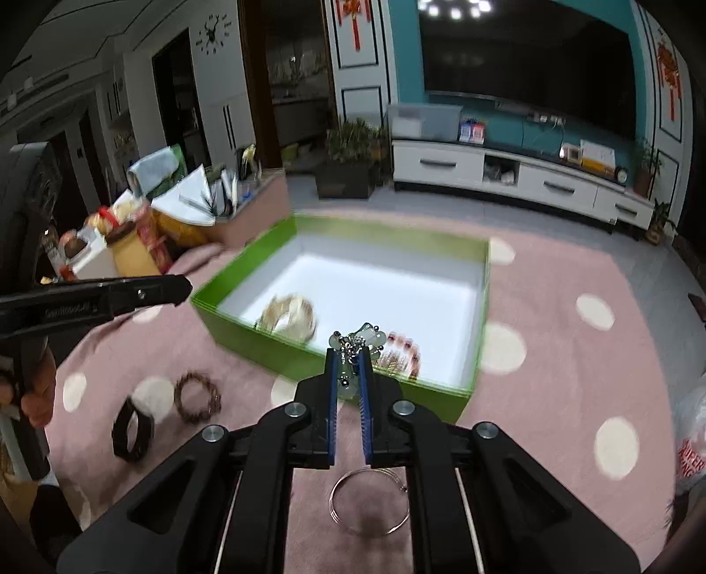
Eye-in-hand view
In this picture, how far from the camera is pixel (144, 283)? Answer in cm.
13.2
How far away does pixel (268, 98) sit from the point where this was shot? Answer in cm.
220.6
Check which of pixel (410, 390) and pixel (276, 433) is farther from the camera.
pixel (410, 390)
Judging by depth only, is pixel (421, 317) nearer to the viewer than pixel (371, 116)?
Yes.
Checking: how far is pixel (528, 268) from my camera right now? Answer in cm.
35.2
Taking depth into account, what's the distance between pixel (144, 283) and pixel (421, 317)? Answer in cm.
27.0
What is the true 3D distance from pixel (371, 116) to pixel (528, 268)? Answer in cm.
191.7
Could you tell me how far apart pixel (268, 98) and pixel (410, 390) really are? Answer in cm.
298.3
